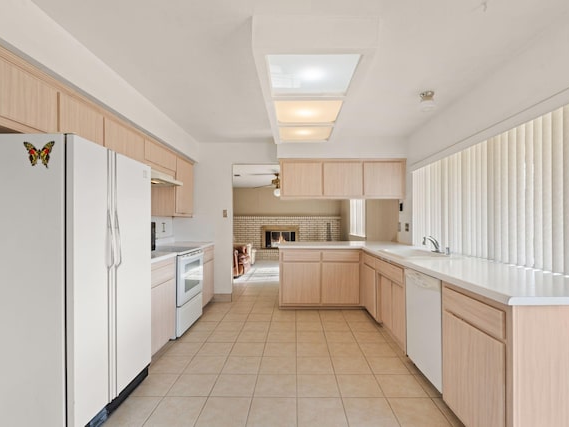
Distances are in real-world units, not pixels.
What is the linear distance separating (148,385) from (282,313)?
6.34 feet

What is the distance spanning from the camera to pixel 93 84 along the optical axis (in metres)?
2.16

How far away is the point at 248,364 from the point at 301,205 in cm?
733

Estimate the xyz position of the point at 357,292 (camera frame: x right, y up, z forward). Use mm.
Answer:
(952, -1028, 3935)

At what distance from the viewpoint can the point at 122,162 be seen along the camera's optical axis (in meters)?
1.98

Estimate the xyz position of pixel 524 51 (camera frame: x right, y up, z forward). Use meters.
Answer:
(1.54, 1.04, 1.91)

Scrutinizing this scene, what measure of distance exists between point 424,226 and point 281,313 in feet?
6.87

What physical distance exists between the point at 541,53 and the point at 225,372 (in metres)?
3.06

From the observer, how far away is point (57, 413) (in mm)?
1543

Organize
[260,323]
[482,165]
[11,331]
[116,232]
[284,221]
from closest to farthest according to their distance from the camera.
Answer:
[11,331], [116,232], [482,165], [260,323], [284,221]

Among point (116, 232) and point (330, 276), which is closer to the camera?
point (116, 232)

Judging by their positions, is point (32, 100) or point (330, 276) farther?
point (330, 276)

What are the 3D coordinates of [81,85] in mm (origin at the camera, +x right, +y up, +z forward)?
(-1325, 837, 2046)

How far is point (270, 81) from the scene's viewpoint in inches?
82.9

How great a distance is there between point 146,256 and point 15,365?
0.90m

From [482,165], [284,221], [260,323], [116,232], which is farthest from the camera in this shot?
[284,221]

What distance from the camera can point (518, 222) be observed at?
6.84 ft

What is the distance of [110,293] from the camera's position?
72.9 inches

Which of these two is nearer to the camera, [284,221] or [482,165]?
[482,165]

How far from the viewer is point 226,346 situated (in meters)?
2.94

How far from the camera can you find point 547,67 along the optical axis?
1745mm

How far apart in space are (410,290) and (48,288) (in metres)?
2.33

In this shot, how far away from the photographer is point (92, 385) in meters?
1.70
